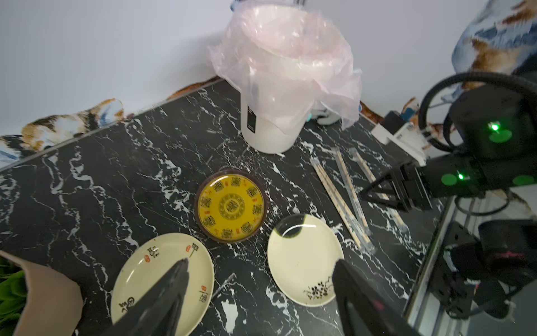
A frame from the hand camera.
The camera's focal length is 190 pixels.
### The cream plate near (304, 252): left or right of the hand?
Hmm, right.

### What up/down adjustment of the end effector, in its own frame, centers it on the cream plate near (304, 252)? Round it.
It's 0.22 m down in the gripper's frame.

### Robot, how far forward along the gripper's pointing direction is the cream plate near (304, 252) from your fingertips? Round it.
About 0.19 m.

